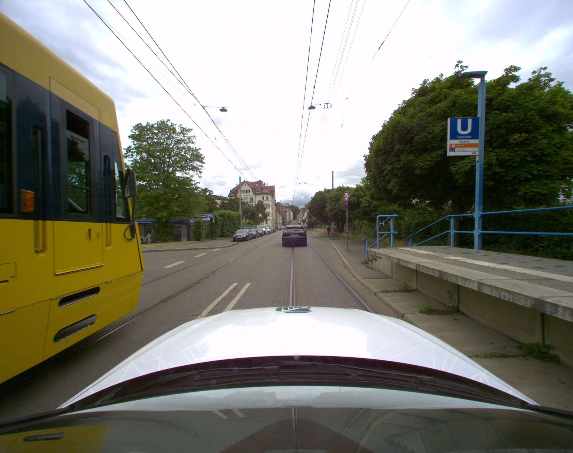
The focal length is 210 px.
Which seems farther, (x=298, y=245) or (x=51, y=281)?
(x=298, y=245)

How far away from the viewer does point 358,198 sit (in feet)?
56.4

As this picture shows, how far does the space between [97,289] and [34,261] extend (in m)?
0.83

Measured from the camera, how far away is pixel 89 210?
2.42m

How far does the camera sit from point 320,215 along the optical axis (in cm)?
3197

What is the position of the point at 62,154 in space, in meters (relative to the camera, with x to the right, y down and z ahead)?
(-2.27, -0.70, 2.13)

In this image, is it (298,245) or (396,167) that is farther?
(298,245)

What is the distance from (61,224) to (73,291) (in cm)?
67

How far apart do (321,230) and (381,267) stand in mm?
44640

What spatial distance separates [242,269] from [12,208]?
647cm

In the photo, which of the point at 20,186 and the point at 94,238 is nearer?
the point at 20,186

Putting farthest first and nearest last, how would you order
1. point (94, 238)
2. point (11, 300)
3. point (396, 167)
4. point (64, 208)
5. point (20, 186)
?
point (396, 167) → point (94, 238) → point (64, 208) → point (20, 186) → point (11, 300)

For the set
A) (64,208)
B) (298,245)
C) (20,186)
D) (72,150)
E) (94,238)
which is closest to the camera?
(20,186)

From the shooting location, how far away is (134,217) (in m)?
3.12

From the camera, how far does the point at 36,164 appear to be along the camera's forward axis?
1.90 metres

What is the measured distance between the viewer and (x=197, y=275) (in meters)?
7.20

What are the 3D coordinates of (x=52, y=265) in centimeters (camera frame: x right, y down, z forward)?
(-221, 37, 200)

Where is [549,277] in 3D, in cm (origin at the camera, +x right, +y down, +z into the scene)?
(292, 58, 243)

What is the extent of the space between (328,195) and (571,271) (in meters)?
27.5

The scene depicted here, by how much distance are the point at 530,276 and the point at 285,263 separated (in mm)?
7468

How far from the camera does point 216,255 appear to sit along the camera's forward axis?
12.3 meters

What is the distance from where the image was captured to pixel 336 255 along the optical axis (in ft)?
38.8

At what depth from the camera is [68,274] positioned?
2116 mm
